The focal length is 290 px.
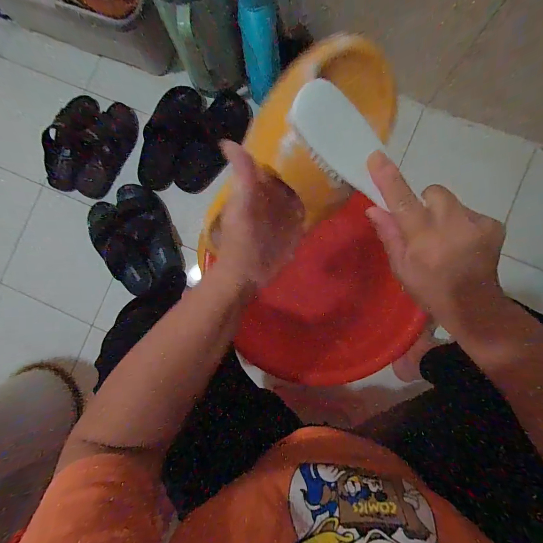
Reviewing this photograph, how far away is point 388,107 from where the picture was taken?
236 millimetres

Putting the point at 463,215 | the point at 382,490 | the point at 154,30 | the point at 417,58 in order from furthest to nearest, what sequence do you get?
1. the point at 154,30
2. the point at 417,58
3. the point at 382,490
4. the point at 463,215

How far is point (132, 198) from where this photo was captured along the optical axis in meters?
0.79

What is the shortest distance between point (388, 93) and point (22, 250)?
3.001ft

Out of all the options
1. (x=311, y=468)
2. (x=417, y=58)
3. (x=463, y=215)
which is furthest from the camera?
(x=417, y=58)

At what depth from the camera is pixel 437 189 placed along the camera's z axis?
0.22 metres

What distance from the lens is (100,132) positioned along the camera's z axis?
2.662ft

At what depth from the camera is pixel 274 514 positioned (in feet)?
0.84

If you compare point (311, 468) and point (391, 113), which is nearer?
point (391, 113)

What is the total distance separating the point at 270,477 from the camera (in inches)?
11.43

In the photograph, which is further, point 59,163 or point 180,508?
point 59,163

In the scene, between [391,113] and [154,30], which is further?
[154,30]

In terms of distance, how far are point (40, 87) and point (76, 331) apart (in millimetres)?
844

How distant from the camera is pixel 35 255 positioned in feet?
2.57

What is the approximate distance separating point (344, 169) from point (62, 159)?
0.89 meters

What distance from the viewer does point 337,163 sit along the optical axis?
21.2 cm

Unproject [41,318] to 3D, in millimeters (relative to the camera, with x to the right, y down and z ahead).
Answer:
(-598, 121, 745)

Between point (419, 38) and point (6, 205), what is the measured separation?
106.5 cm

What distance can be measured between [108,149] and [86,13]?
0.31 m

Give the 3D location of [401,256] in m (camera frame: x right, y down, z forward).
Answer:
(0.104, -0.012, 0.229)

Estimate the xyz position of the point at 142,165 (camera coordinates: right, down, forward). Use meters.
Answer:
(-0.354, -0.292, 0.789)

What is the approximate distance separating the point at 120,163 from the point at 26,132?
0.46 meters

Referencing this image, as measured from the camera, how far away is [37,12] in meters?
0.77
